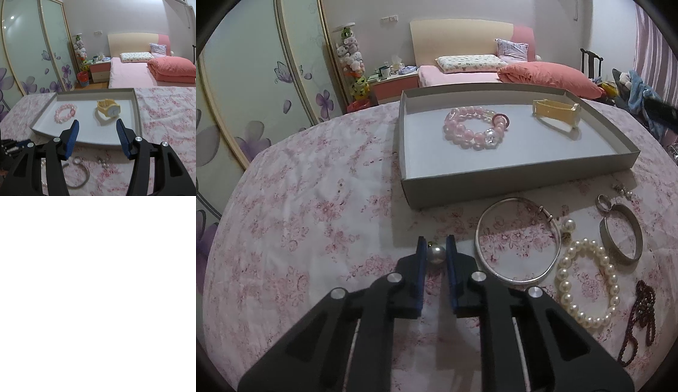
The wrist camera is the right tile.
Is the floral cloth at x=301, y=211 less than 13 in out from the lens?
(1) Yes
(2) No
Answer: 1
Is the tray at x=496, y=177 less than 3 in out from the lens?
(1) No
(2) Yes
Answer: 1
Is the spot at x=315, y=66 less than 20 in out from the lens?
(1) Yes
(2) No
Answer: 2
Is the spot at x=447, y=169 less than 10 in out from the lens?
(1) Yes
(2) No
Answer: 1
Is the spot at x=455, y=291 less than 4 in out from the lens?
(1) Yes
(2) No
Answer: 1
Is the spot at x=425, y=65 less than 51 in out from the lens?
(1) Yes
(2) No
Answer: 2
